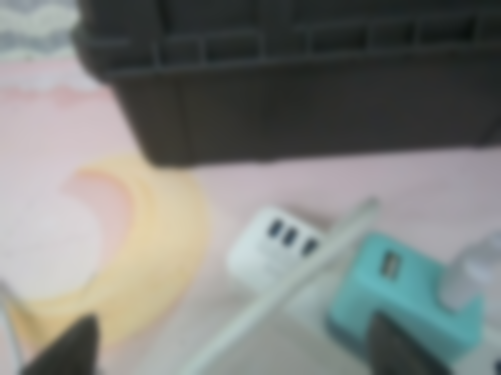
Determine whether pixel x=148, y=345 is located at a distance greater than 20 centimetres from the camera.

No.

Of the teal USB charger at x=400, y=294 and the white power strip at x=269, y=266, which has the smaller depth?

The teal USB charger.

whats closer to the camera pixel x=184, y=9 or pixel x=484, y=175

Pixel x=184, y=9.

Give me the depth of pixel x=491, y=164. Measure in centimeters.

24.6 centimetres.

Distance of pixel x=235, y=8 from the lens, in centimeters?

14.4 centimetres.

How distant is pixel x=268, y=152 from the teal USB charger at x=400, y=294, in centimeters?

15.0 centimetres.

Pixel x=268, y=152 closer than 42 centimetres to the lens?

Yes.

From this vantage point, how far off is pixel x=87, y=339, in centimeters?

8.9 centimetres.

